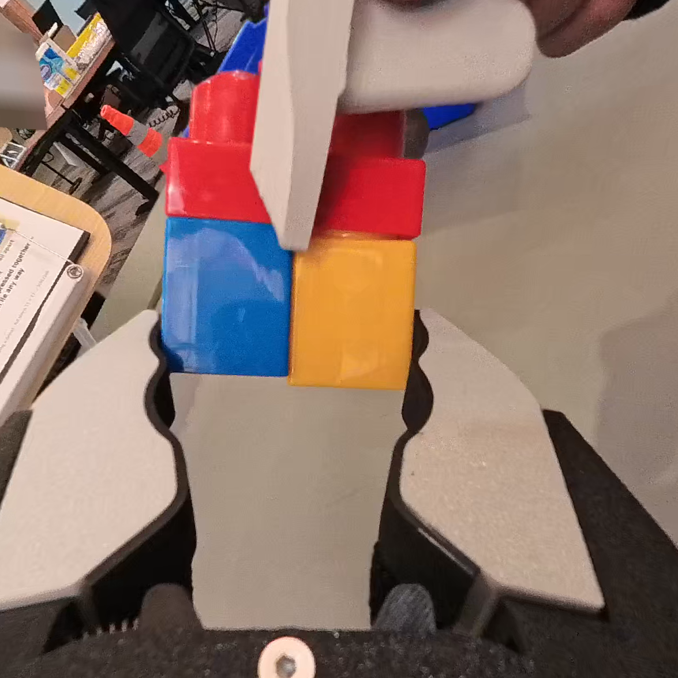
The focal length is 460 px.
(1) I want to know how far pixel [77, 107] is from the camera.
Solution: In camera coordinates, pixel [77, 107] has a depth of 98.9 in.
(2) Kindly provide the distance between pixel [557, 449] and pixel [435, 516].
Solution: The distance separating pixel [557, 449] and pixel [435, 516] is roughly 1.1 in.
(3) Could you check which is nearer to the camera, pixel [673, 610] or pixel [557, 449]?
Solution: Between pixel [673, 610] and pixel [557, 449], the one closer to the camera is pixel [673, 610].
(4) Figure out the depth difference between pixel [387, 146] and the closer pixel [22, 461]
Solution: Along the optical axis, pixel [387, 146] is offset behind pixel [22, 461] by 1.8 in.
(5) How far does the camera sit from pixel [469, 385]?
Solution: From where the picture was taken, pixel [469, 385] is about 3.9 in away.
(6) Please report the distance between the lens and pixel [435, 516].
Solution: From the lens, pixel [435, 516] is about 2.8 in away.
